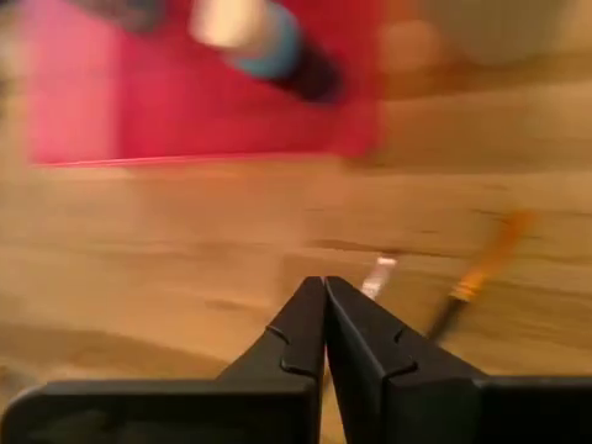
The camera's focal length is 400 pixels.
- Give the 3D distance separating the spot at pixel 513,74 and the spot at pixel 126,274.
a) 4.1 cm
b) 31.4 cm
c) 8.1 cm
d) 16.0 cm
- b)
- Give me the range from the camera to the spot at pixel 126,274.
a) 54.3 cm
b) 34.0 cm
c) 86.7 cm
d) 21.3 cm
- b)
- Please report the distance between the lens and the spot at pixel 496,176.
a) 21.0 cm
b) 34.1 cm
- a)
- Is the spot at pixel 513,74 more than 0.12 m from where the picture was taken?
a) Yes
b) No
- a)
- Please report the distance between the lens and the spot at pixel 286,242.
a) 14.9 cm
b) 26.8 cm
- b)
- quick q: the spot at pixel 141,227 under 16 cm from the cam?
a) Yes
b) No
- b)
